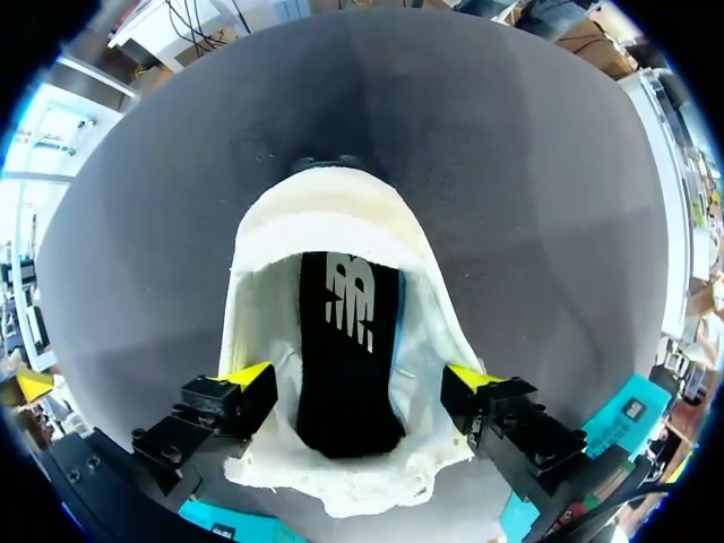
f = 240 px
> How far away from the viewer does the point at (236, 170) sit? [centimeters]
About 15.7 cm.
> Report the depth value at the point at (423, 94). [centimeters]
Somewhere near 15.1 cm.
> Looking at this photo, is the point at (473, 394) or the point at (510, 256) farther from where the picture was taken?
I think the point at (510, 256).
> I want to know how far the point at (487, 311) is from the camera. [centimeters]
Maybe 17.8 cm.
> i need the depth for the point at (199, 258)
[centimeters]
Maybe 16.6 cm.
> From the camera, how far is the point at (382, 145)? [centimeters]
That's 15.8 cm.
